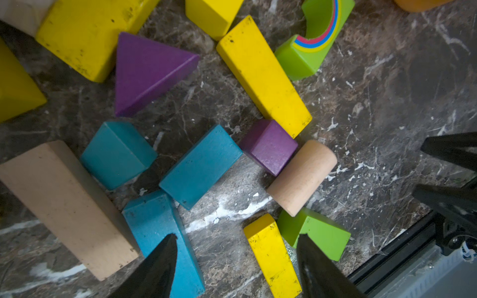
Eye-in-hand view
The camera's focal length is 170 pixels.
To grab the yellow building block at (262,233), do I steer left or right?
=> Right
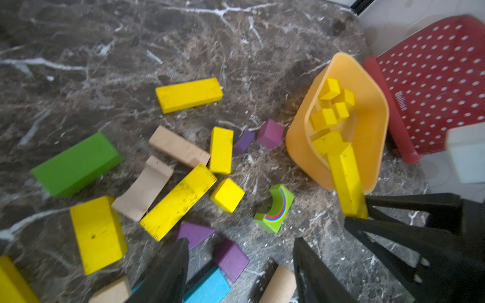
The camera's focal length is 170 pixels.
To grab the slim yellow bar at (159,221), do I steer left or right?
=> Left
